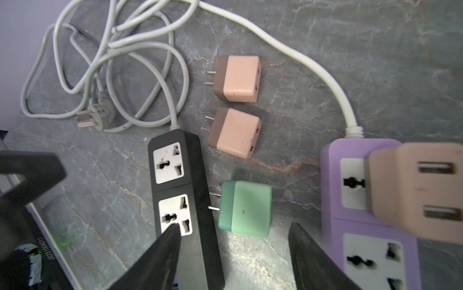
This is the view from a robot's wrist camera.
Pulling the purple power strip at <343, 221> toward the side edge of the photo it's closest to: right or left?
Right.
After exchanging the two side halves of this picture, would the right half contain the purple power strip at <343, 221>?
No.
